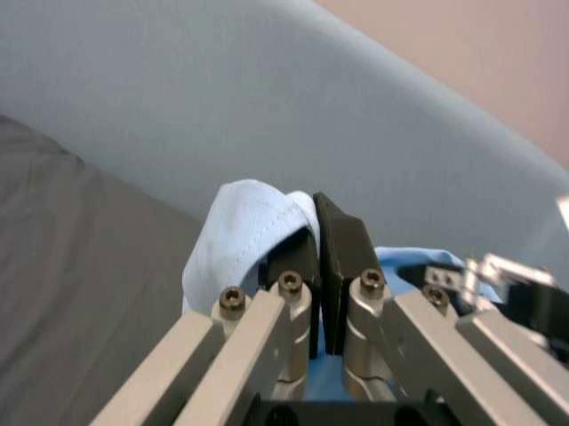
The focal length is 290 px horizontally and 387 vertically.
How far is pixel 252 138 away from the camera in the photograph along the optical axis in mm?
569

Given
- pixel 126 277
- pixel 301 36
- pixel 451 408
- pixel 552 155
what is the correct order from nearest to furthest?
pixel 451 408 < pixel 126 277 < pixel 301 36 < pixel 552 155

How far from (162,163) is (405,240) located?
0.53 meters

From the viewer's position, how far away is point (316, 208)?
134mm

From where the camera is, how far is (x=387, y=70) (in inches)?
21.08

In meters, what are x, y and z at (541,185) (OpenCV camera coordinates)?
(0.541, -0.047, 0.596)

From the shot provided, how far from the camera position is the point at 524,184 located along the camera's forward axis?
594mm

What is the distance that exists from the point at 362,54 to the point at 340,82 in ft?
0.18

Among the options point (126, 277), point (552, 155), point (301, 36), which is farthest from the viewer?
point (552, 155)

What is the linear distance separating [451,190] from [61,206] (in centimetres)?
69.5

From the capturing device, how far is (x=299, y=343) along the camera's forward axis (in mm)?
92

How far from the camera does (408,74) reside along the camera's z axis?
541mm

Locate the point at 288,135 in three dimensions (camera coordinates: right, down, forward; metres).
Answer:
(0.012, -0.118, 0.567)

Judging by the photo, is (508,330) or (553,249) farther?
(553,249)

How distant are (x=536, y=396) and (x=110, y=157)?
26.11 inches

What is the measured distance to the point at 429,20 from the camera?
608 mm

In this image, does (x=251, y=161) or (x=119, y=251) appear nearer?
(x=119, y=251)

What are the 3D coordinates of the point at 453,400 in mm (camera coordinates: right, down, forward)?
(36, 29, 61)

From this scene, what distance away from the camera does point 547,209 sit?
0.61m

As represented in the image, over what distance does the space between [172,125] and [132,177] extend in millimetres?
122

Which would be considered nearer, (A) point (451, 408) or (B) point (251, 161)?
(A) point (451, 408)

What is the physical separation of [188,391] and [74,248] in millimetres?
386

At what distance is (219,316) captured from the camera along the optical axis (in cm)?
8.8
